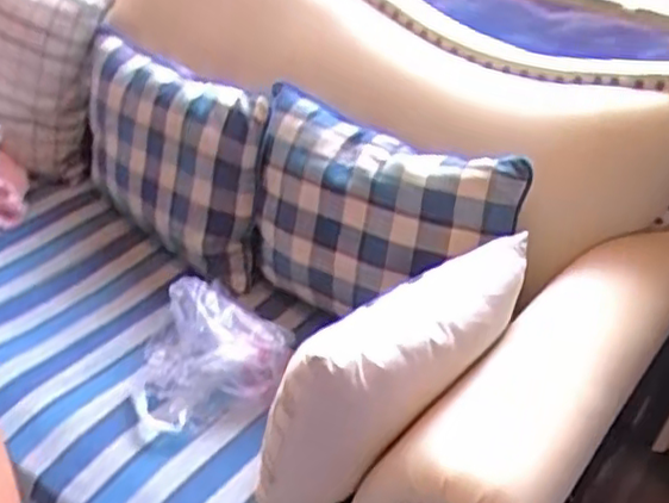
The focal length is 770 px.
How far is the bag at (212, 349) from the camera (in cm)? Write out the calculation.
Opposite edges: (204, 280), (144, 443)
Real size ≈ 27.4 cm
Size in the image = √((204 - 144)² + (443 - 280)²) = 174 px
Depth = focal length · real size / size in the image = 770 · 27.4 / 174 = 121.3 cm
